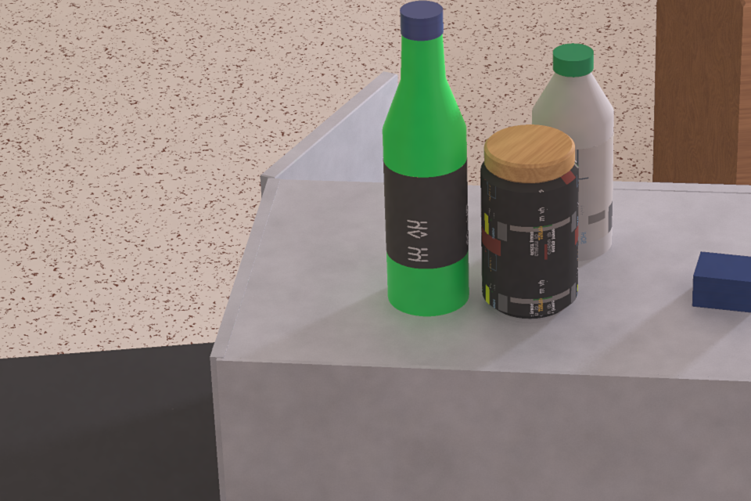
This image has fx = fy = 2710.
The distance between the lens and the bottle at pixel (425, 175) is 1.91 metres.
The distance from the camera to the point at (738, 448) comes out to 1.91 metres.
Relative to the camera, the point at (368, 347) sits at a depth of 1.94 metres.
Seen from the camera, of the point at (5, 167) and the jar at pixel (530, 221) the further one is the point at (5, 167).
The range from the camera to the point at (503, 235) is 1.93 metres.
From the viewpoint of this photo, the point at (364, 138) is 2.28 metres away.
